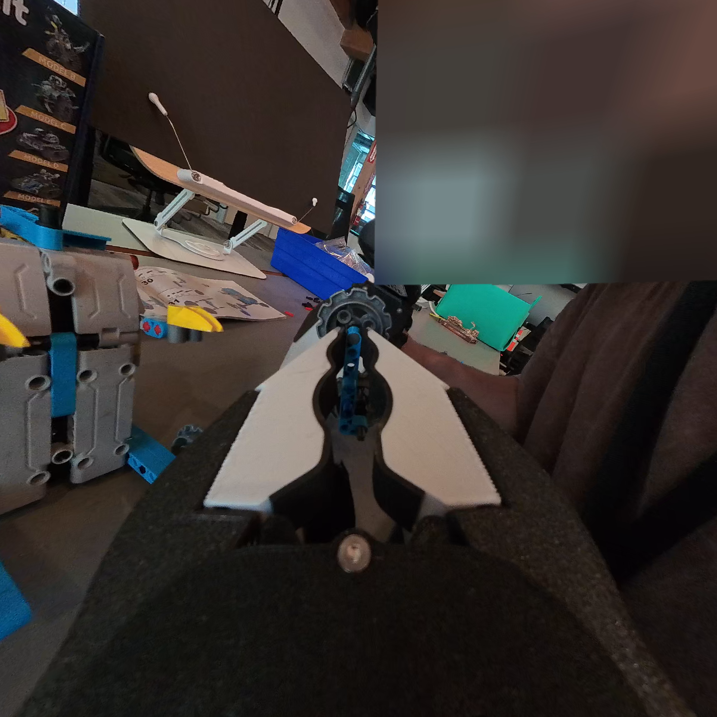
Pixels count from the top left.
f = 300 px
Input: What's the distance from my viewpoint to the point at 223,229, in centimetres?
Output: 374.3 centimetres
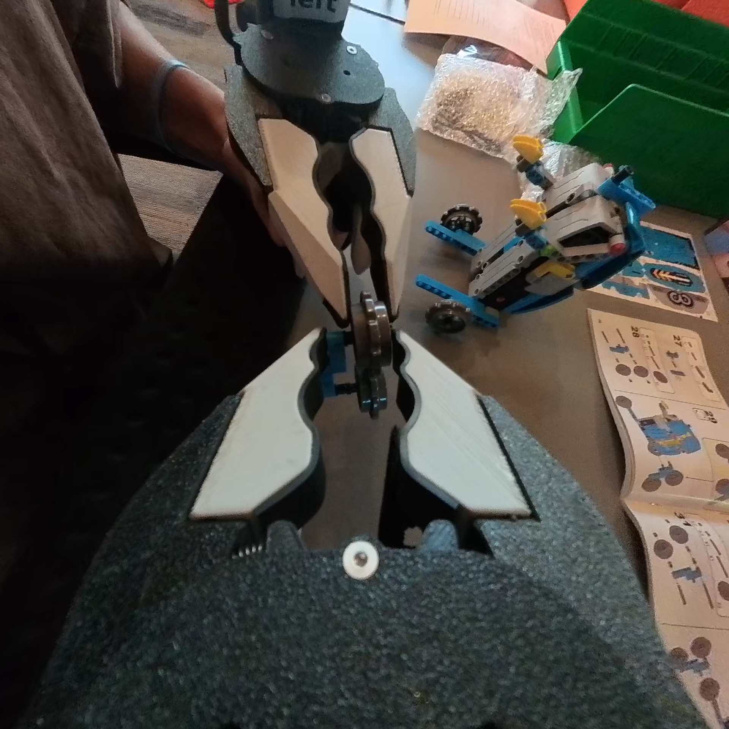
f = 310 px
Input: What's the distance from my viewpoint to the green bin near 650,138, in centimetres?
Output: 33.1 centimetres
